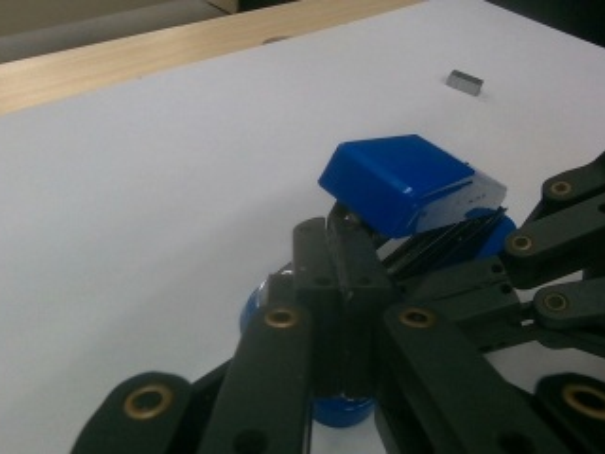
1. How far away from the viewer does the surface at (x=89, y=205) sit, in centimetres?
18.0 cm
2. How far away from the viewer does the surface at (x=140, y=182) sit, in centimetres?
19.5 cm
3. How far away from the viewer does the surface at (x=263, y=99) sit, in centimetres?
25.9 cm
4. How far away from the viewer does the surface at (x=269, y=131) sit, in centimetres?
23.8 cm
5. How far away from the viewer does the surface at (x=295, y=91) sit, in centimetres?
27.2 cm
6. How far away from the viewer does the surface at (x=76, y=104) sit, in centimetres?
22.8 cm
